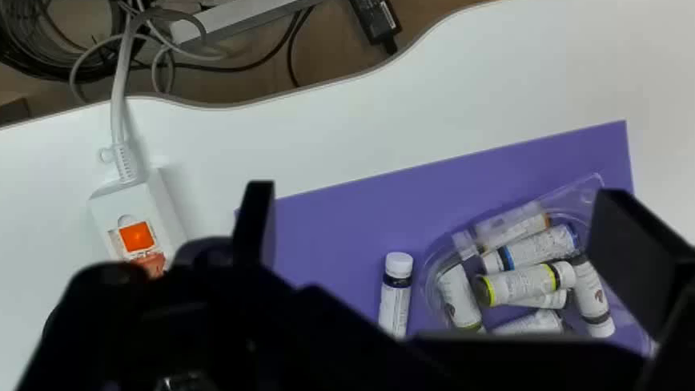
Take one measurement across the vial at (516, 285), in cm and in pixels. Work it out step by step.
Real size ≈ 8.3 cm
Edge pixels: (474, 293), (575, 274)
Size in pixels = √((575 - 474)² + (293 - 274)²) = 103 px
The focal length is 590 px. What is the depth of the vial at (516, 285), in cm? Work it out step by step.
Distance = focal length · real size / size in pixels = 590 · 8.3 / 103 = 47.5 cm
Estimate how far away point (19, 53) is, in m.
1.143
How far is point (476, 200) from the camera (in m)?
0.483
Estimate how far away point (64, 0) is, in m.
1.143
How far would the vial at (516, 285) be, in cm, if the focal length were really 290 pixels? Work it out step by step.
Distance = focal length · real size / size in pixels = 290 · 8.3 / 103 = 23.4 cm
